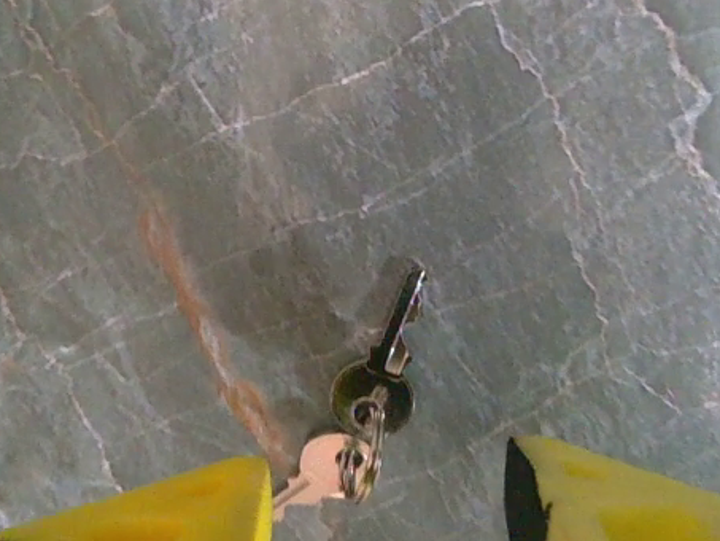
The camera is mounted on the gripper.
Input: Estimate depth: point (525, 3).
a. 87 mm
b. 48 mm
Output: a. 87 mm
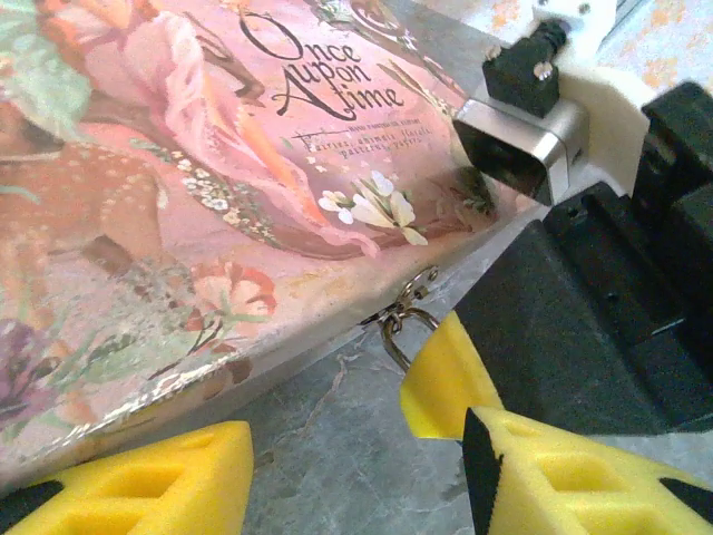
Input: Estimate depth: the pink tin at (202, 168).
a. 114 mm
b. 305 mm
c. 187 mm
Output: a. 114 mm
